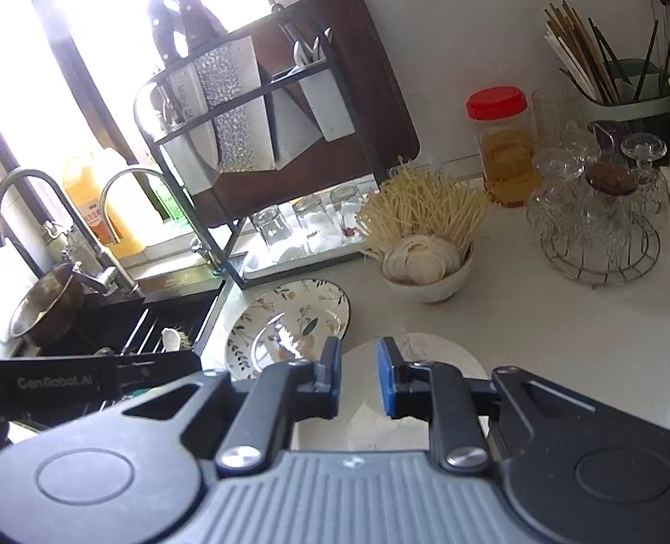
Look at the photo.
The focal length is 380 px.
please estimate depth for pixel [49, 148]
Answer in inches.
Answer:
34.9 in
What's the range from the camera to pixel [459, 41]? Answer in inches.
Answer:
19.1 in
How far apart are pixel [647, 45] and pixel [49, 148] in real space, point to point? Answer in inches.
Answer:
58.6 in
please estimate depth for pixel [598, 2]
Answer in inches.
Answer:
14.9 in
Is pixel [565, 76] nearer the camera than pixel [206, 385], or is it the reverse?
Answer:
Pixel [206, 385]
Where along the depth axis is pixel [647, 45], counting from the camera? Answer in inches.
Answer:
15.5 in
